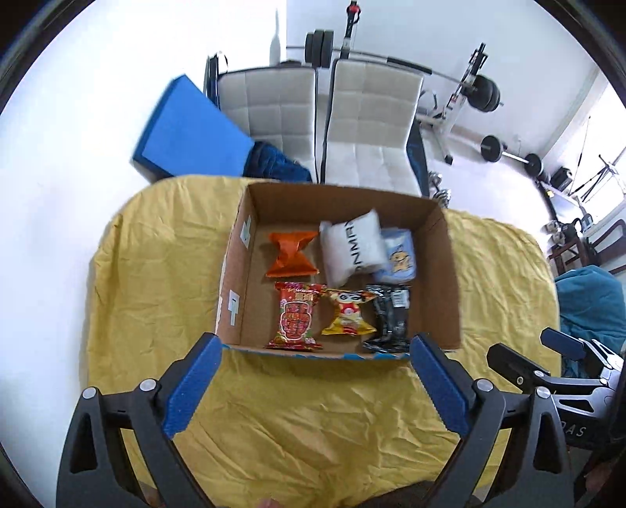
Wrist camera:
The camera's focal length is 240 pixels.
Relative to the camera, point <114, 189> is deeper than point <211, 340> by 24.4 cm.
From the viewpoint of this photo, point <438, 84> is 123.9 cm away.
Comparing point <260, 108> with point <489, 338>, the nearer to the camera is point <489, 338>.
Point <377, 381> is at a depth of 32.9 cm.
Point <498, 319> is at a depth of 38.8 cm.
